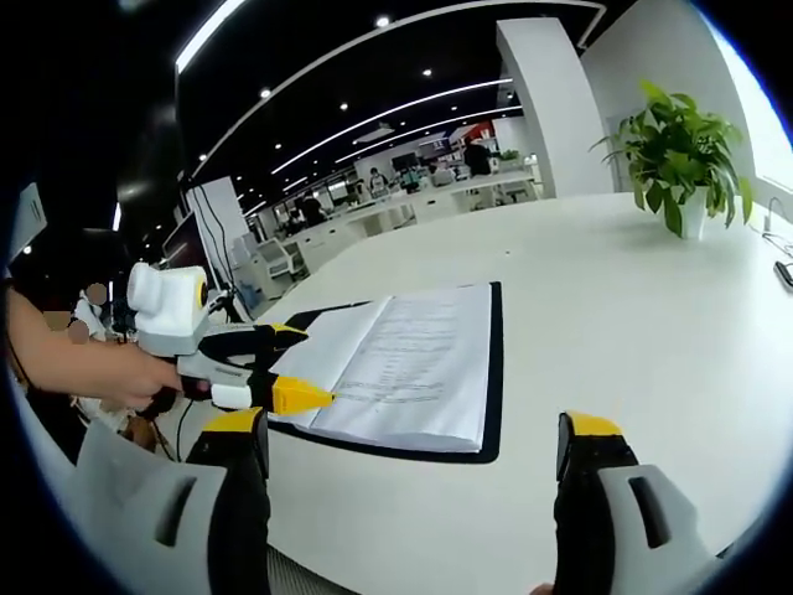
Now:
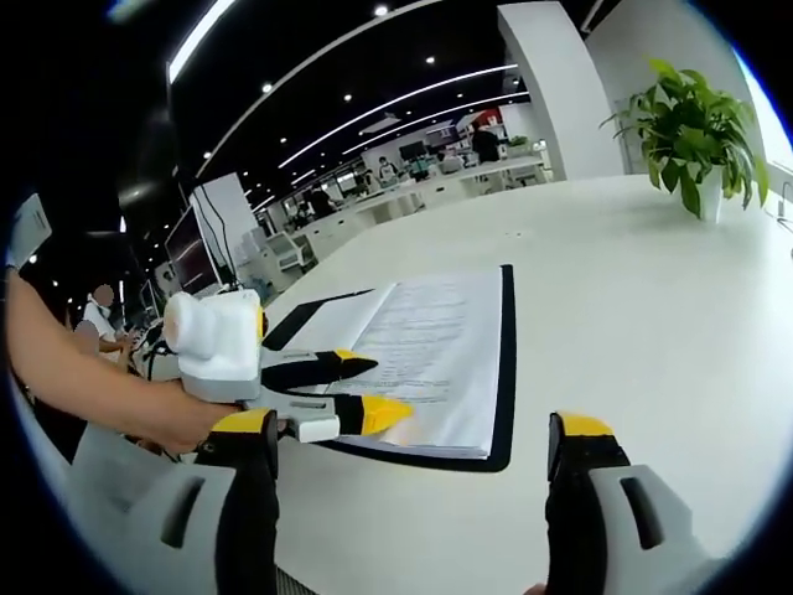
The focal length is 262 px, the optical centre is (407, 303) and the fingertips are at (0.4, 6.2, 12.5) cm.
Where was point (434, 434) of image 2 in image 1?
[428, 430]
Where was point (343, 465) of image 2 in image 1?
[340, 460]
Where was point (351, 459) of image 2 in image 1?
[348, 454]
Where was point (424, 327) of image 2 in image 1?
[420, 338]
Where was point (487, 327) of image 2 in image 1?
[477, 338]
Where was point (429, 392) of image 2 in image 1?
[424, 393]
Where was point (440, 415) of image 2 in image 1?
[434, 413]
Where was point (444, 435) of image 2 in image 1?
[437, 430]
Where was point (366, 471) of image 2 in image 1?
[362, 465]
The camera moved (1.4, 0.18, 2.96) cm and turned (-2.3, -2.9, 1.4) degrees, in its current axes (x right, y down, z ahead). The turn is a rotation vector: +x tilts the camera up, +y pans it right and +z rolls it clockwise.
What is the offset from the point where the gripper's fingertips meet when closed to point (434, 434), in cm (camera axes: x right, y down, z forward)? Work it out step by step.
Match in image 1: (428, 430)
Lens distortion: small
Without the rotation = (428, 430) rotated by (2.3, 2.9, -1.4) degrees = (444, 417)
Disparity in y = 417 − 434 = -17 px
Pixels from centre = 417 − 303 = 114 px
Depth = (focal length × move down − pixels from centre × move ahead) ÷ disparity = (262 × 0.18 − 114 × 2.96) ÷ (-17) = (47.16 − 337.44) ÷ (-17) = -290.28 ÷ (-17) = 17.1 cm
Right of the camera ≈ 2.0 cm
Down from the camera ≈ 9.4 cm
From the fingertips = (right, down, depth) − fingertips = (2.0, 9.4, 17.1) − (0.4, 6.2, 12.5) = (1.6, 3.2, 4.6) cm
Would the fingertips close on that exact spot? no
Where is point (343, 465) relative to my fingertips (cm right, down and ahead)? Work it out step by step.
Match in image 1: (340, 460)
Lens distortion: large, but it mostly cancels out here
Without the rotation = (340, 460) rotated by (2.3, 2.9, -1.4) degrees = (359, 446)
Disparity in y = 446 − 465 = -19 px
Pixels from centre = 446 − 303 = 143 px
Depth = (focal length × move down − pixels from centre × move ahead) ÷ disparity = (262 × 0.18 − 143 × 2.96) ÷ (-19) = (47.16 − 423.28) ÷ (-19) = -376.12 ÷ (-19) = 19.8 cm
Right of the camera ≈ -5.7 cm
Down from the camera ≈ 14.6 cm
From the fingertips = (right, down, depth) − fingertips = (-5.7, 14.6, 19.8) − (0.4, 6.2, 12.5) = (-6.1, 8.4, 7.3) cm
Would the fingertips close on that exact spot? no
